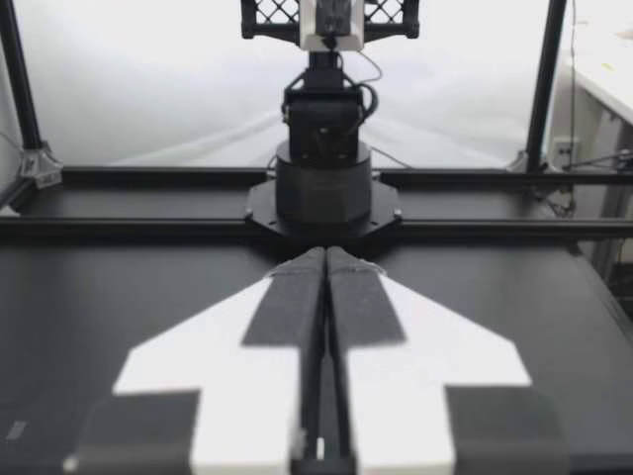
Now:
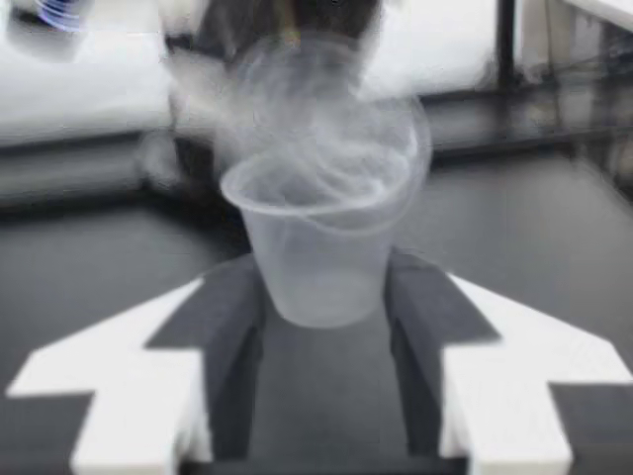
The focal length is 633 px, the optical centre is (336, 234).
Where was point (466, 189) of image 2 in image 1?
[491, 252]
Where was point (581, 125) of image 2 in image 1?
[585, 214]
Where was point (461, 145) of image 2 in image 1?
[491, 217]
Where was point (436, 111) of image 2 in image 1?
[475, 186]
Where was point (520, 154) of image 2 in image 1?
[536, 231]
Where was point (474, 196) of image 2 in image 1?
[497, 258]
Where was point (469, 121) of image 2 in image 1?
[499, 198]
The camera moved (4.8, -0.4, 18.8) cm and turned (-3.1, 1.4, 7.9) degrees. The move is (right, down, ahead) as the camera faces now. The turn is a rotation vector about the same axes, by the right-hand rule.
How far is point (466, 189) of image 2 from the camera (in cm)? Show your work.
In image 1: (491, 252)
Lens distortion: small
With the camera's turn undone = (491, 252) rotated by (3.1, -1.4, -7.9) degrees = (474, 198)
Parallax in y = 198 - 189 = 9 px, too small to triangulate
Estimated depth ≈ 54.8 cm
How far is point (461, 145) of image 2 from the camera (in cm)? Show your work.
In image 1: (491, 217)
Lens distortion: small
With the camera's turn undone = (491, 217) rotated by (3.1, -1.4, -7.9) degrees = (469, 163)
Parallax in y = 163 - 145 = 18 px
Pixels from centre = 163 - 234 = -71 px
Depth = (focal length * move down - pixels from centre * move ahead) / parallax = (633 * (-0.4) - (-71) * 18.8) / 18 = (-253.2 - (-1334.8)) / 18 = 1081.6 / 18 = 60.1 cm
